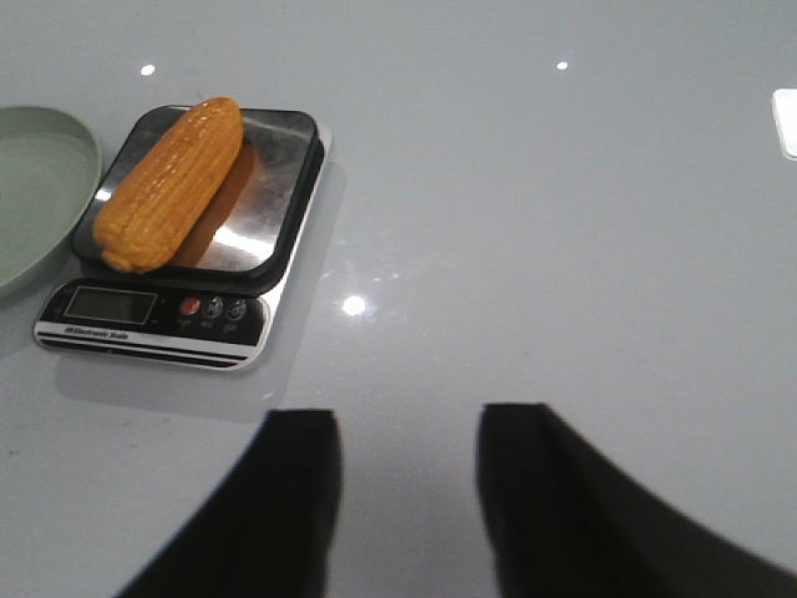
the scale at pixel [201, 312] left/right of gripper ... left
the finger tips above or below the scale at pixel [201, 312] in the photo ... below
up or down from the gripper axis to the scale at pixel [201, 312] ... down
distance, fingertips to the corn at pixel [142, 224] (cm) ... 26.9
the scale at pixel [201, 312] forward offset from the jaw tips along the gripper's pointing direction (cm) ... 23.3
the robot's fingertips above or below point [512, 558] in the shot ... above
